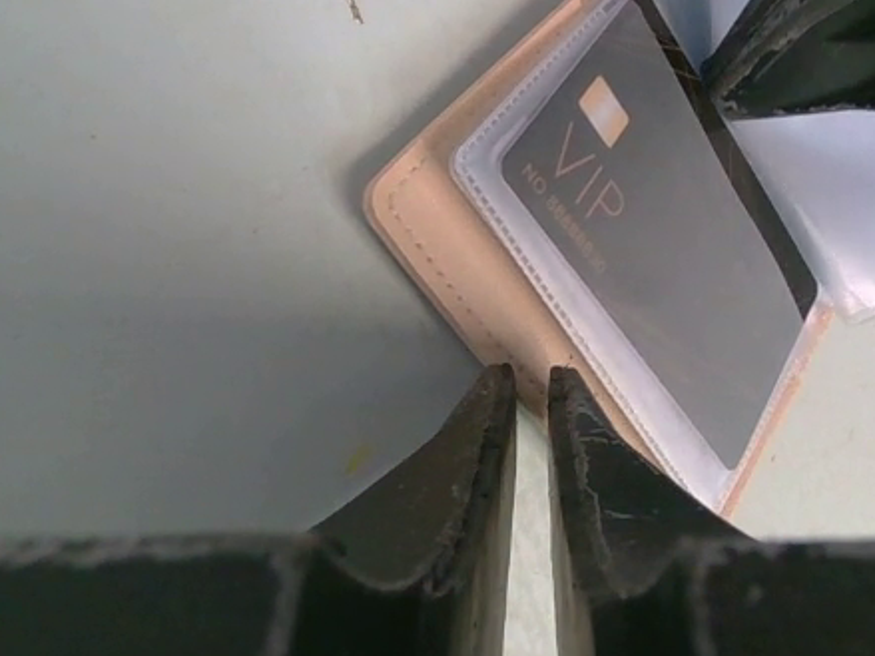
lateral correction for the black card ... right
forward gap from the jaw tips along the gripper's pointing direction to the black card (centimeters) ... 3.6
